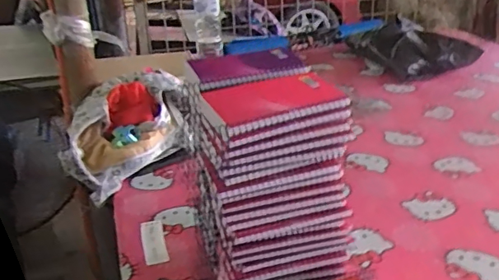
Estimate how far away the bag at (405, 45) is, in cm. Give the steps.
Endpoints: (345, 40), (482, 53)
True size ≈ 40.1 cm
Apparent size = √((482 − 345)² + (53 − 40)²) = 138 px
Focal length ≈ 530 px
Depth = focal length × true size / apparent size = 530 × 40.1 / 138 = 154.0 cm
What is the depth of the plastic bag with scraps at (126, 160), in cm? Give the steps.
Endpoints: (62, 167), (182, 81)
True size ≈ 27.9 cm
Apparent size = √((182 − 62)² + (167 − 81)²) = 148 px
Depth = focal length × true size / apparent size = 530 × 27.9 / 148 = 99.9 cm
